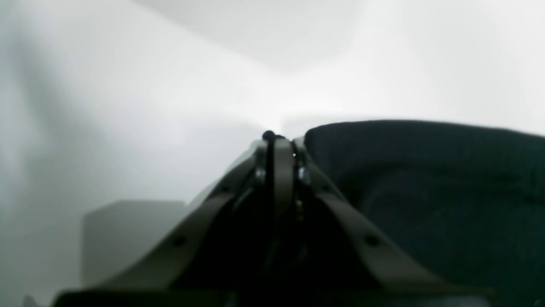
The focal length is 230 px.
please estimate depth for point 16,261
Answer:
0.118 meters.
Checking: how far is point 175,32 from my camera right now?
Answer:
0.134 meters.
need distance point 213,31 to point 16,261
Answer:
0.164 meters.
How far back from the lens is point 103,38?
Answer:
0.130 meters.
